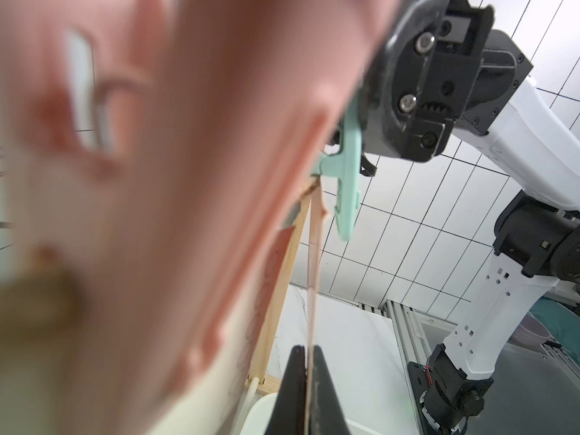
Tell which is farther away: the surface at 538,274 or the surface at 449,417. surface at 449,417
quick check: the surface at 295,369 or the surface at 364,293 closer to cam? surface at 295,369
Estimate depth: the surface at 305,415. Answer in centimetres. 6.6
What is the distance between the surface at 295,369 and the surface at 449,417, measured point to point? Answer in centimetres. 51.3
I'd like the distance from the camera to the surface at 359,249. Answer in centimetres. 67.0
